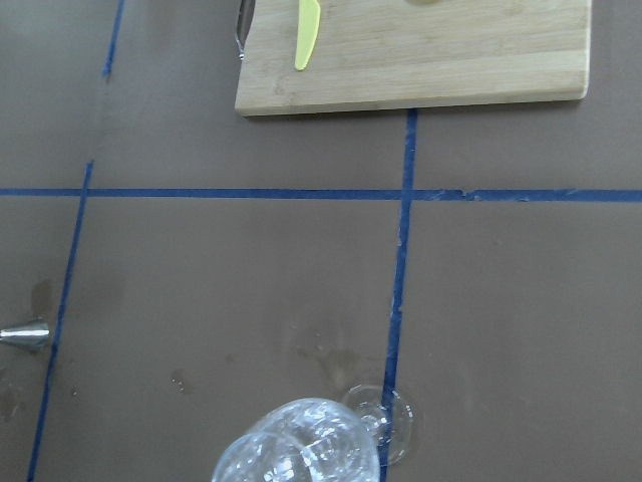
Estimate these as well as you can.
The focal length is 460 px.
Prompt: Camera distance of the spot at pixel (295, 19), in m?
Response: The camera is 0.486 metres from the spot at pixel (295, 19).

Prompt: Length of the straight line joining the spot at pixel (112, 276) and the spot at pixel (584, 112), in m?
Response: It comes to 0.505 metres.

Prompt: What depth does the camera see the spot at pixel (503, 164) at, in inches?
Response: 15.8 inches, roughly.

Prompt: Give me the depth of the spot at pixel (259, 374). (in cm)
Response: Maybe 44.8 centimetres.

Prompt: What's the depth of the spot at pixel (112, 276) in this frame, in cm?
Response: Close to 53.5 centimetres.

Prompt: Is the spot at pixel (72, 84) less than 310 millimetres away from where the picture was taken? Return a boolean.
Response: false

